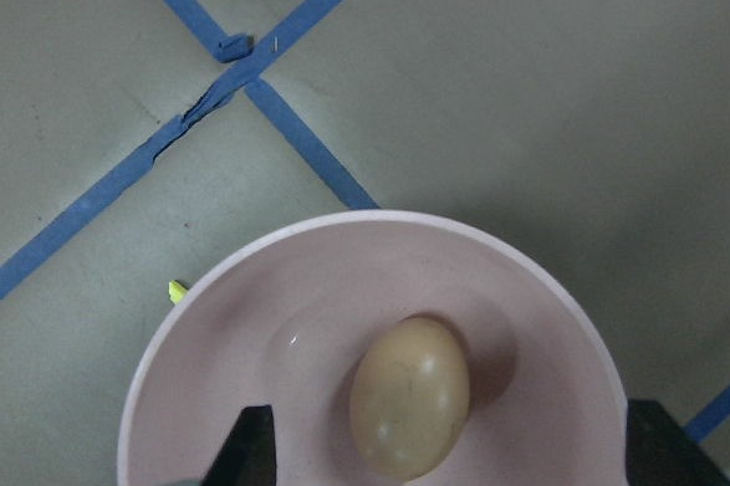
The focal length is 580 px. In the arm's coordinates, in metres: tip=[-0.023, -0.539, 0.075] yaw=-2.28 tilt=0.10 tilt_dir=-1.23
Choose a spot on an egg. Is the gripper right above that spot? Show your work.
Egg: at (411, 390)
Spot straight below the gripper: (432, 376)
Gap right in the image ≈ -0.007 m
Gap up in the image ≈ -0.004 m
Image right, in the arm's axes = (cos(yaw), sin(yaw)) = (cos(-2.28), sin(-2.28)) = (-0.651, -0.759)
Image up, in the arm's axes = (-sin(yaw), cos(yaw)) = (0.759, -0.651)
Move = gap right * image right + gap up * image up = -0.007 * (-0.651, -0.759) + (-0.004) * (0.759, -0.651) = (0.002, 0.008) m
Goal = tip + move = (-0.023, -0.539) + (0.002, 0.008) = (-0.021, -0.531) m
Length of the move = sqrt(0.002^2 + 0.008^2) = 0.008 m
Lined up (within 0.02 m)? 0.008 < 0.02, so yes
